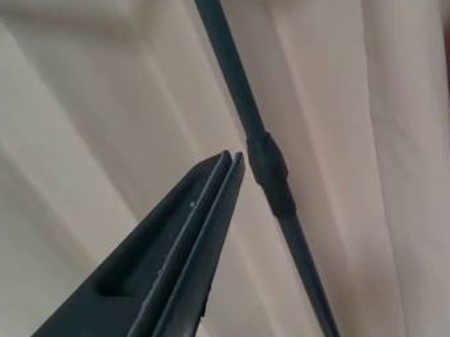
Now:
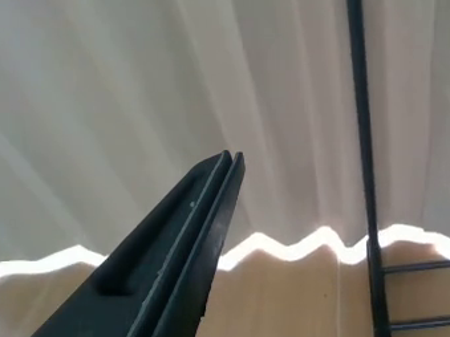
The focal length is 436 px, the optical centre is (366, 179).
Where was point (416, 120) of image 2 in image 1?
[382, 272]
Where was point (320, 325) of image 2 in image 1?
out of view
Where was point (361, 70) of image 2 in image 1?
[316, 286]
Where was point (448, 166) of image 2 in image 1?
[429, 312]
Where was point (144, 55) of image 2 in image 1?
[42, 300]
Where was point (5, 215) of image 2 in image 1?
out of view
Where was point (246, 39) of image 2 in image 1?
hidden
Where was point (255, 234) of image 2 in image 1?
out of view
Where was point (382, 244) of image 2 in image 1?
out of view
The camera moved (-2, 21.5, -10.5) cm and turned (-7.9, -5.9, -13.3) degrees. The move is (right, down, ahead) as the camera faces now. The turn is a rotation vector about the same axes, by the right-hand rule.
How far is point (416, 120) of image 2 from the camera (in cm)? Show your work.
Match in image 1: (382, 272)
Lens distortion: small
Without the rotation = (382, 272) rotated by (7.9, 5.9, 13.3) degrees = (411, 218)
Parallax in y = 218 − 120 = 98 px
Pixels from centre = 218 − 179 = 39 px
Depth = (focal length × move down − pixels from centre × move ahead) / parallax = (436 × 21.5 − 39 × (-10.5)) / 98 = (9374 − (-409.5)) / 98 = 9783.5 / 98 = 99.8 cm
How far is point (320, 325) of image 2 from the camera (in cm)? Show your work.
Match in image 1: out of view, so can't triangulate
Estimated depth ≈ 107.0 cm
